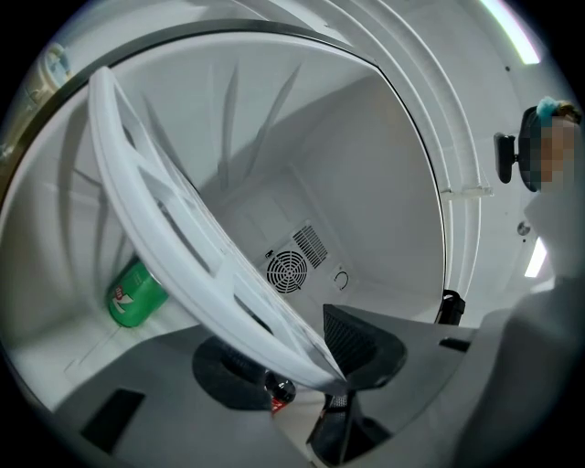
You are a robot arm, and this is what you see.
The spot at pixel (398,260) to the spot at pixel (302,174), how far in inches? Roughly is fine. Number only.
9
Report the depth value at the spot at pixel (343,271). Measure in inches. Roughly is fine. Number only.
13
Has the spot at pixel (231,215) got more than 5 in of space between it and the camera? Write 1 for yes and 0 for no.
1
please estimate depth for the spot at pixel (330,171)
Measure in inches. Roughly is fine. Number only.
8
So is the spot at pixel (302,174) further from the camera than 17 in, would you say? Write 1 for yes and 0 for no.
0
